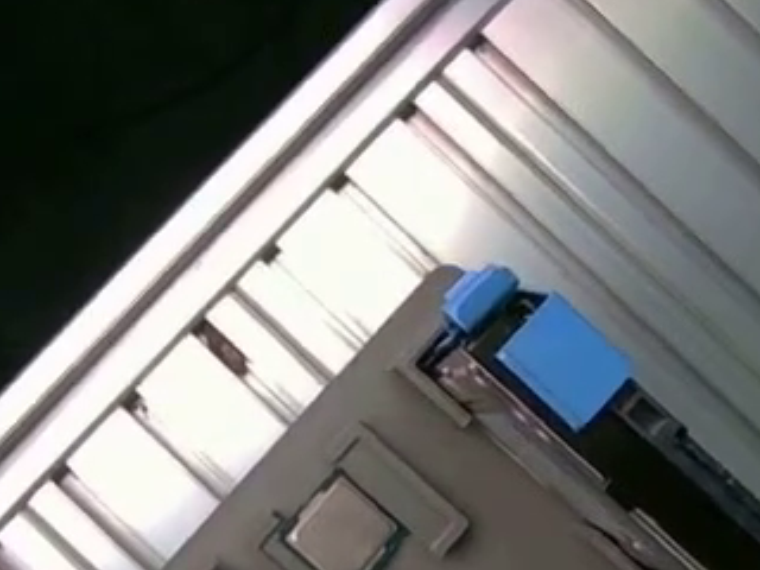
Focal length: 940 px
> Does the square silver processor chip at (345, 530) have a width larger than 8.1 centimetres?
No
> Tell me how far into the scene the square silver processor chip at (345, 530) sits, measured from the camera. A rough figure will do. Don't use digits.
Thirty-six centimetres
